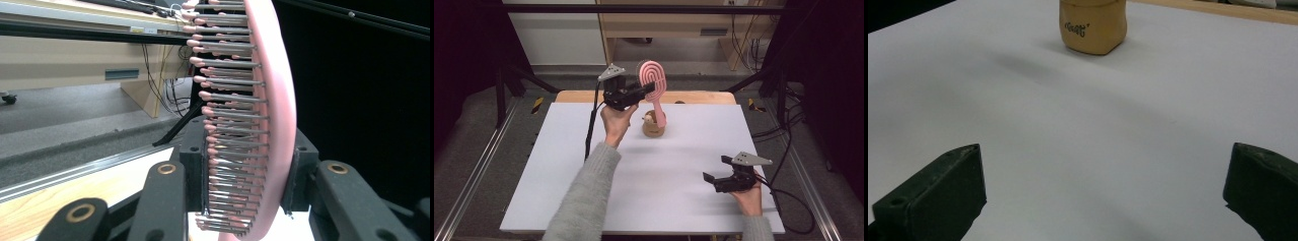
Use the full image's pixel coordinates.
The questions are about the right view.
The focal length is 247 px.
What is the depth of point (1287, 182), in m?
0.07
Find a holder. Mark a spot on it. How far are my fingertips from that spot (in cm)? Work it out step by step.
Where the fingertips would meet: at (1100, 150), depth ≈ 11.2 cm
Holder: at (1094, 26), depth ≈ 27.3 cm
Forward = object depth − fingertip depth = 27.3 − 11.2 = 16.1 cm
Right of the fingertips ≈ 0.5 cm
Down from the fingertips ≈ -12.8 cm
Total distance = √(forward² + right² + down²) = √(16.1² + 0.5² + (-12.8)²) = 20.6 cm
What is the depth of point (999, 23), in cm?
43.1
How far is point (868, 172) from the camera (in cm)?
21.4
